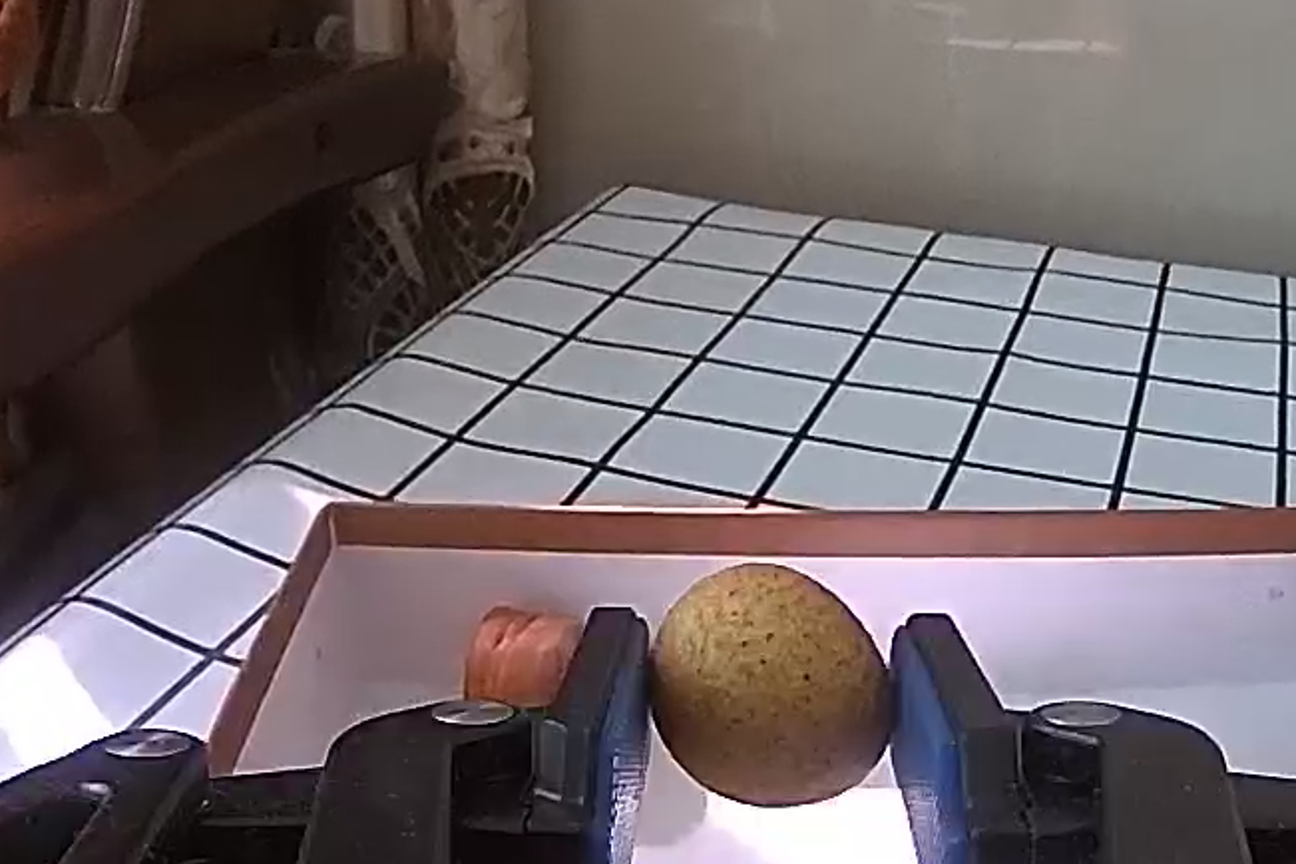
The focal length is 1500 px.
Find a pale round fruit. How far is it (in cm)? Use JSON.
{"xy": [769, 681], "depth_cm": 13.9}
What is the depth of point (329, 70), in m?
0.559
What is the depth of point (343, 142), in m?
0.542
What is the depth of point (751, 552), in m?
0.304
